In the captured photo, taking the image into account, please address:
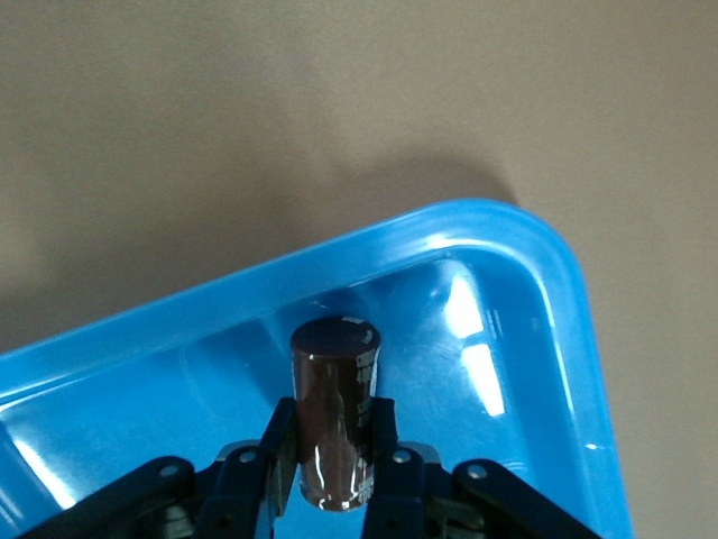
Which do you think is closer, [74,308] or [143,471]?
[143,471]

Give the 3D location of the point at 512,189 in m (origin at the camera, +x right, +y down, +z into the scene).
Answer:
(0.050, -0.028, 0.145)

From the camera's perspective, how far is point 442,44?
0.130 m

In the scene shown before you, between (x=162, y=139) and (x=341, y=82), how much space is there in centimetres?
6.0

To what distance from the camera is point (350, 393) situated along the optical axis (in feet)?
0.431

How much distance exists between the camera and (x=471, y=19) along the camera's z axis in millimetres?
128

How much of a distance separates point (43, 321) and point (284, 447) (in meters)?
0.102

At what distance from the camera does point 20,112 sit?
13.4 centimetres

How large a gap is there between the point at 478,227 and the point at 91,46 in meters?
0.125

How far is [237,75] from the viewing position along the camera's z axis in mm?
132

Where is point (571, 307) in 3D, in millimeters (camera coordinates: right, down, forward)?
(58, 9, 121)

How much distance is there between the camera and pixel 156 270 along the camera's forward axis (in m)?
0.151

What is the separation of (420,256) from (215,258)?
0.246 ft

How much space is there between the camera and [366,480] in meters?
0.143

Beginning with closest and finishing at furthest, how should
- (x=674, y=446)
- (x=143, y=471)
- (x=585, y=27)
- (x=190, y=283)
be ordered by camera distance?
(x=143, y=471) < (x=585, y=27) < (x=190, y=283) < (x=674, y=446)

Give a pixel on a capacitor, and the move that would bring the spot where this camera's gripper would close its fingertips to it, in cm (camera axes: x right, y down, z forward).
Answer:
(334, 411), offset (0.2, -2.0, -3.1)

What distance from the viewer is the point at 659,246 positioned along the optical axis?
15.2 cm

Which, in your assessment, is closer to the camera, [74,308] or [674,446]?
[74,308]
